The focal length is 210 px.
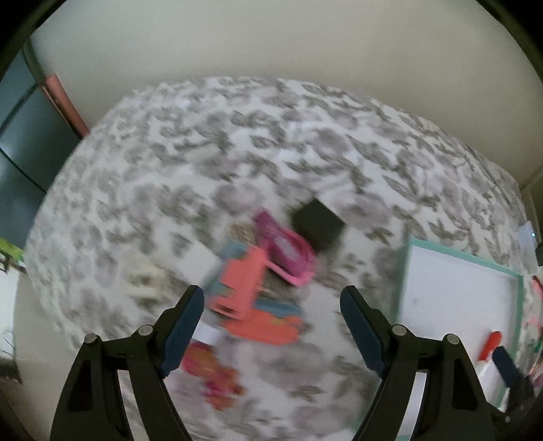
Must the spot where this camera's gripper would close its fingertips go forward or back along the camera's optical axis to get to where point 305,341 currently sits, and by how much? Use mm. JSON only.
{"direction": "forward", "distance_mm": 60}

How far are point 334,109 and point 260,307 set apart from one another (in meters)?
0.35

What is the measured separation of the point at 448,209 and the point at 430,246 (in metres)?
0.11

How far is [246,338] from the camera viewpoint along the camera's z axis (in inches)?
7.26

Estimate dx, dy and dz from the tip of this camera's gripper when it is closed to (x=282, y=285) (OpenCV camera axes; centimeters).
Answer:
(1.3, 2.0, 8.6)

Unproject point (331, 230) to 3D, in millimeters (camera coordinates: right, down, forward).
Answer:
(62, -3, 206)

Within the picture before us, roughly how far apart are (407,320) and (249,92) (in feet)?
1.57

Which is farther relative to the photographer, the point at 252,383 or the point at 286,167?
the point at 286,167

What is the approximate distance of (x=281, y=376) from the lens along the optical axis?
0.18 metres

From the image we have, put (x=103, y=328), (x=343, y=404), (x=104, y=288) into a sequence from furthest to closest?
(x=104, y=288)
(x=103, y=328)
(x=343, y=404)

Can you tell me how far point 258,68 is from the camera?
393 millimetres

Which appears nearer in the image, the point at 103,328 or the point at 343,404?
the point at 343,404

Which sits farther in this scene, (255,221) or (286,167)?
(286,167)

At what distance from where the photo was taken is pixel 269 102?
1.130ft

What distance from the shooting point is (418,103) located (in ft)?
1.01

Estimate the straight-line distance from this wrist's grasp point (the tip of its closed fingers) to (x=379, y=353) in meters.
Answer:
0.08

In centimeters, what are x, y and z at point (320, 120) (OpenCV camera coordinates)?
(8.5, -19.1, 31.2)

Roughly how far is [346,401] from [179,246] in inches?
10.58

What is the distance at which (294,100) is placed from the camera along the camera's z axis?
0.34 meters

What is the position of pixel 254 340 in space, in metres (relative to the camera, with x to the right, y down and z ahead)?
(-0.017, 0.111, 0.195)

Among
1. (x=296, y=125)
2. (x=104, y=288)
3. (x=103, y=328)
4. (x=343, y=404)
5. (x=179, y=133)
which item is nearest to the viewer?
(x=343, y=404)

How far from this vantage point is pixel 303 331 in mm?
196

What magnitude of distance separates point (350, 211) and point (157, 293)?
0.848 ft

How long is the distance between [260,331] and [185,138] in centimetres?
33.2

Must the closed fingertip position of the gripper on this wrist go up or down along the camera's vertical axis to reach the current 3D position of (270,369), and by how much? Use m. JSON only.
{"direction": "down", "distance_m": 0.106}

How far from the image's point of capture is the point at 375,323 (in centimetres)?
7.6

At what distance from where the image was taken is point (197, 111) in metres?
0.36
